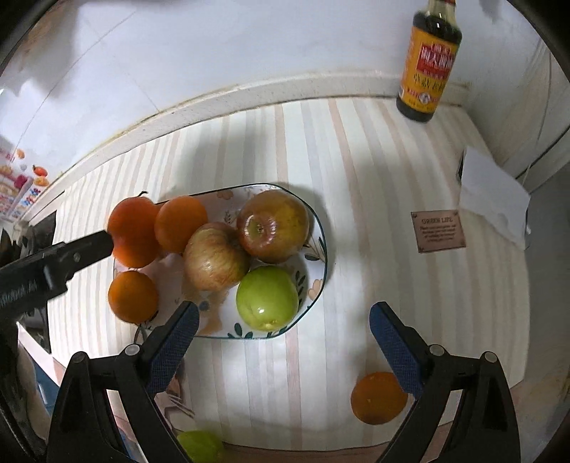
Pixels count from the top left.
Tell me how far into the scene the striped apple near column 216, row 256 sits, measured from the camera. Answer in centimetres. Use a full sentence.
The striped apple near column 216, row 256 has a depth from the camera of 17 centimetres.

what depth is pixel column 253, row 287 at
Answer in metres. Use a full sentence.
Relative to the camera, pixel column 253, row 287 sits at a depth of 0.17 metres.

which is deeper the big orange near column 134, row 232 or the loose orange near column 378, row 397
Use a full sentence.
Between the big orange near column 134, row 232 and the loose orange near column 378, row 397, the one lying at greater depth is the big orange.

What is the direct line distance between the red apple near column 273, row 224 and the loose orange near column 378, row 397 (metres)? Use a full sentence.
Measured in 3D, the distance from the red apple near column 273, row 224 to the loose orange near column 378, row 397 is 0.17 metres.

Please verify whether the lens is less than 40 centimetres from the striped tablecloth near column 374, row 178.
yes

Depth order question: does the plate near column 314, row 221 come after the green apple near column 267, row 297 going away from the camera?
yes

